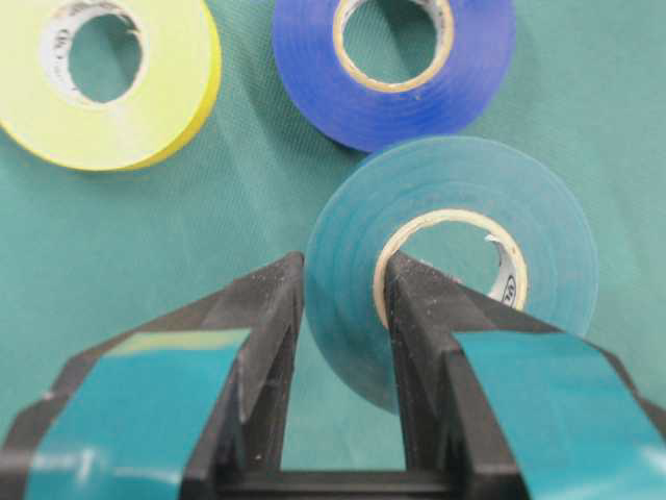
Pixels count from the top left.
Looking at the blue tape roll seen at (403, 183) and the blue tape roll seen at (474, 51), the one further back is the blue tape roll seen at (474, 51).
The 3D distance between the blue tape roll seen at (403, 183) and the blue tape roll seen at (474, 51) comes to 78 mm.
